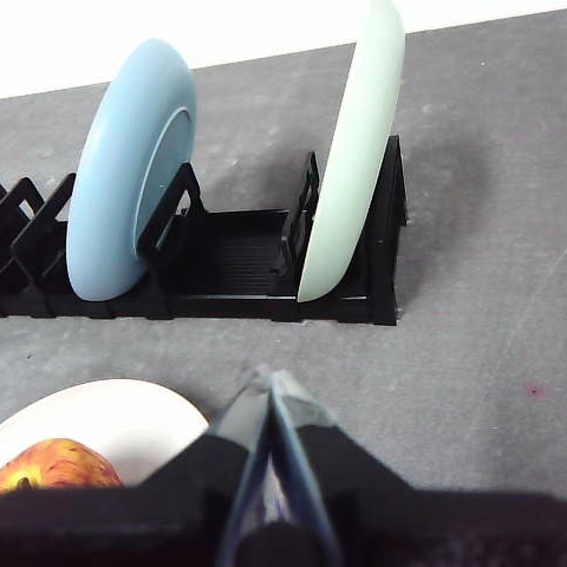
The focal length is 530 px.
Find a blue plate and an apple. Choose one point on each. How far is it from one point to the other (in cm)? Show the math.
Blue plate: pixel (139, 141), depth ≈ 32.1 cm
Apple: pixel (56, 463), depth ≈ 27.6 cm
Offset in the image plane ≈ 18.1 cm
Depth offset = 32.1 − 27.6 = 4.5 cm
Distance = √(offset in the image plane² + depth offset²) = √(18.1² + 4.5²) = 18.7 cm
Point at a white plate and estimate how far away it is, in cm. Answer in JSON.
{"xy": [135, 422], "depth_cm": 35.0}
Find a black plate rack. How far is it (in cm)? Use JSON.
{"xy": [219, 265], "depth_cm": 45.5}
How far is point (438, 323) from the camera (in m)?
0.36
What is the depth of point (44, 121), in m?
0.79
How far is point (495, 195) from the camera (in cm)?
42.9
